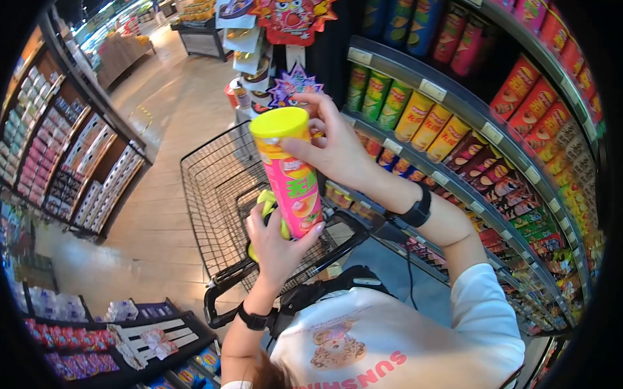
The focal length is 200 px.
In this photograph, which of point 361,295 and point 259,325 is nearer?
point 259,325

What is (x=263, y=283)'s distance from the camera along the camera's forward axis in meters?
0.306

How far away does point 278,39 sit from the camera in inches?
14.35

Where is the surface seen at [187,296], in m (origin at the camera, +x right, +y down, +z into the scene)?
(-1.050, 0.905, 1.343)

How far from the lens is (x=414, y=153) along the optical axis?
2.068 feet

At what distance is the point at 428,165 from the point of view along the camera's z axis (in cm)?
61.9

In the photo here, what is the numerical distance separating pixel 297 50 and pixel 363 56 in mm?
173

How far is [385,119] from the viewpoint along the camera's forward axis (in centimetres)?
60.8

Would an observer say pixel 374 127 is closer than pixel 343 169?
No

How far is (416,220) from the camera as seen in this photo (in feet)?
0.841

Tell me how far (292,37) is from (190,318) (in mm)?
1692

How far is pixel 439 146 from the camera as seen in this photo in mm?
541

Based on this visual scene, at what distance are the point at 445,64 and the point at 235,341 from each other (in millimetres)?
832

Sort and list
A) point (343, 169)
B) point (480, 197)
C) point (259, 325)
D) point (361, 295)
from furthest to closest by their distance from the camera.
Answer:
point (480, 197) > point (361, 295) > point (259, 325) > point (343, 169)

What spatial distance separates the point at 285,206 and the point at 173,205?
1.951 meters

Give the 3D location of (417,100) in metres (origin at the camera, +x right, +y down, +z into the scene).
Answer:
(0.301, -0.260, 0.467)

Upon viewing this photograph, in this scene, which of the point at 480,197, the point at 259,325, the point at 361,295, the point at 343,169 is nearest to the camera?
the point at 343,169

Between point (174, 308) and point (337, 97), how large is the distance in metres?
1.680

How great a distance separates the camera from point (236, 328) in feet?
0.952

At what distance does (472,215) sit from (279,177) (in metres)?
0.821

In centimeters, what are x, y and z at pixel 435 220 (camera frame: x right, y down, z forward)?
(18.1, 4.1, 25.5)

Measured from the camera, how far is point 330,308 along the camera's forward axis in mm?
358
